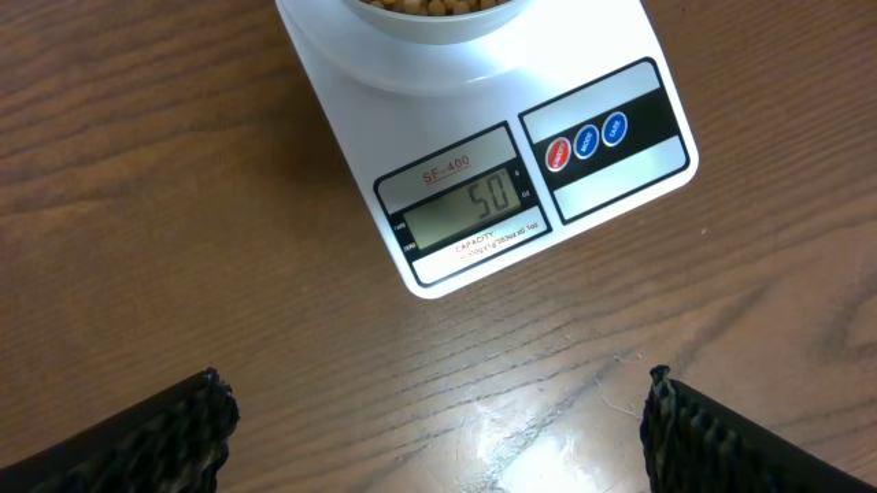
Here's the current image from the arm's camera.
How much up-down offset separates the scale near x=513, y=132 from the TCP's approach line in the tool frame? Up 3.0 cm.
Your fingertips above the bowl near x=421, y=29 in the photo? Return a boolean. False.
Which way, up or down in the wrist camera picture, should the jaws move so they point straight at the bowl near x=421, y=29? Up.
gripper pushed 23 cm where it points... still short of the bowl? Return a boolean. False
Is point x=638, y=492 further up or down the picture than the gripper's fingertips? Down.
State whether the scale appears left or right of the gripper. Right.
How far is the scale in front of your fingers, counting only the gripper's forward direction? 13.4 cm.
